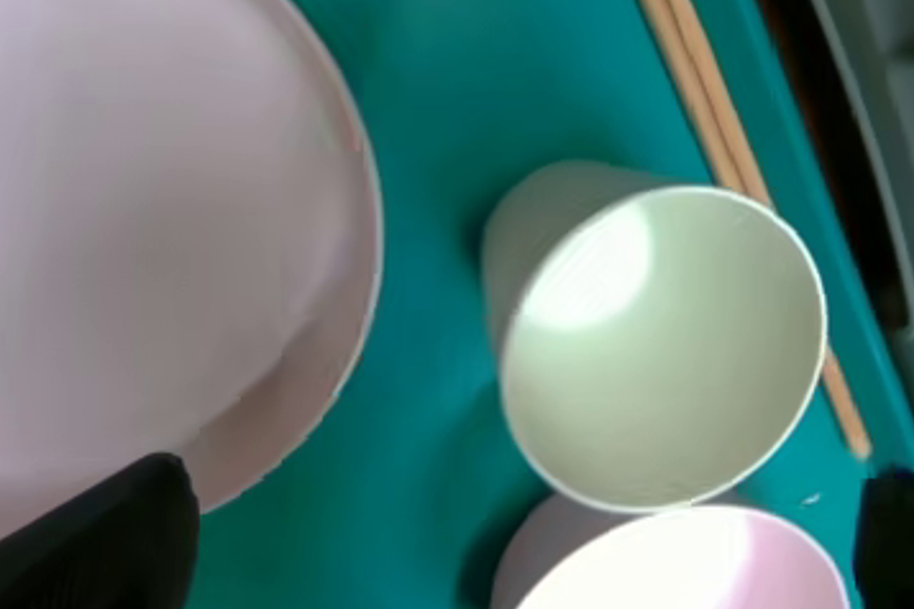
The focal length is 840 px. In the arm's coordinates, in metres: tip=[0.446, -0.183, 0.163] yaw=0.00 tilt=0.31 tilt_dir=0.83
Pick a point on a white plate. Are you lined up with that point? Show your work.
White plate: at (47, 185)
Going straight down, the gripper lands at: (416, 197)
Error right in the picture: about -0.099 m
Error up in the picture: about 0.008 m
Picture right, in the arm's axes = (cos(yaw), sin(yaw)) = (cos(0.00), sin(0.00)) = (1.000, 0.000)
Picture up, in the arm's axes = (-sin(yaw), cos(yaw)) = (0.000, 1.000)
Move = error right * picture right + error up * picture up = -0.099 * (1.000, 0.000) + 0.008 * (0.000, 1.000) = (-0.099, 0.008) m
Goal = tip + move = (0.446, -0.183) + (-0.099, 0.008) = (0.347, -0.175) m
Length of the move = sqrt((-0.099)^2 + 0.008^2) = 0.099 m
Lined up (within 0.02 m)? 0.099 >= 0.02, so no
